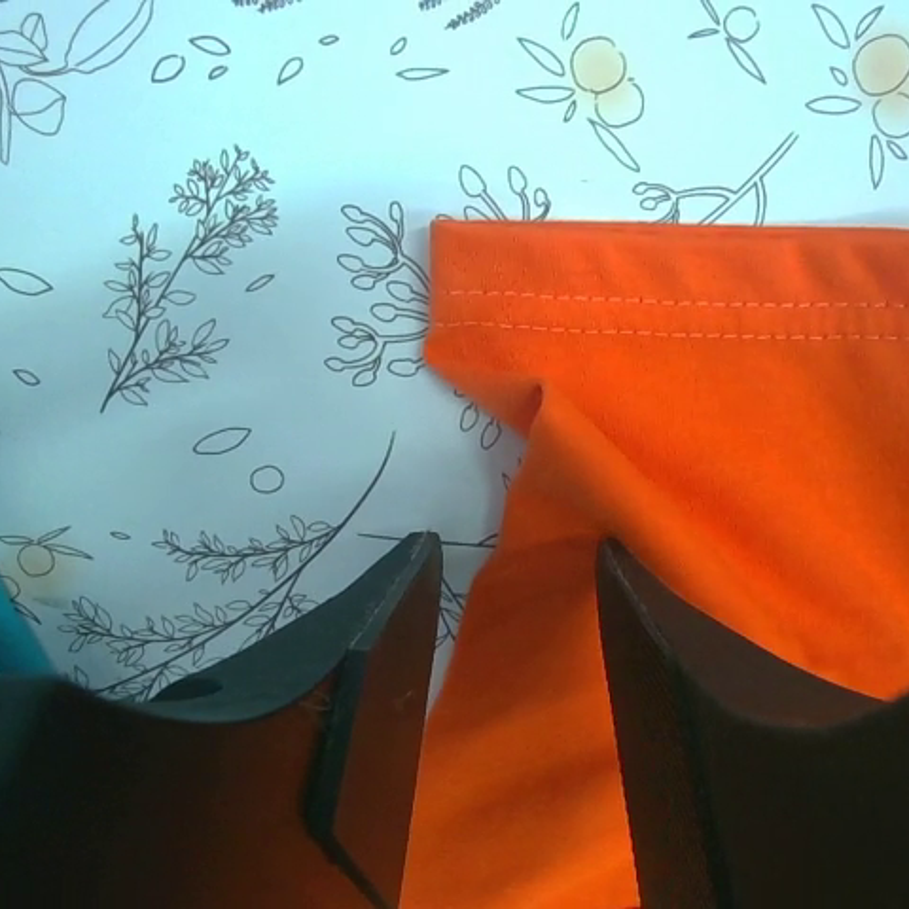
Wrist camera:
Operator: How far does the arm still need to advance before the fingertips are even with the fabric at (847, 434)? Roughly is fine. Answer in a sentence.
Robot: The forward distance from the fingertips along the gripper's axis to the fabric at (847, 434) is 0.02 meters.
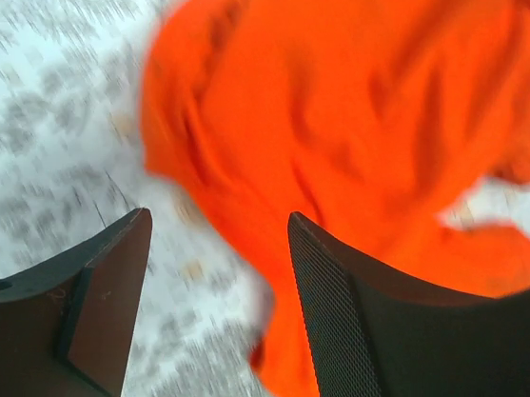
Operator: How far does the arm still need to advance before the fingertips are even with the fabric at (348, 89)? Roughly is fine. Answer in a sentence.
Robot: The forward distance from the fingertips along the gripper's axis to the fabric at (348, 89) is 0.10 meters.
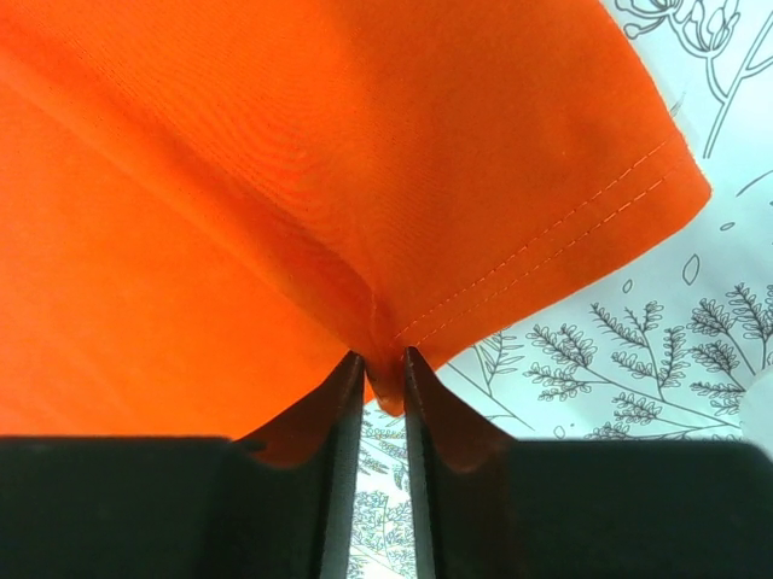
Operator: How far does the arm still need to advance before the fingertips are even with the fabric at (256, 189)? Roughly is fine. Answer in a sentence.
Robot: The forward distance from the fingertips along the gripper's axis to the fabric at (256, 189) is 0.03 meters.
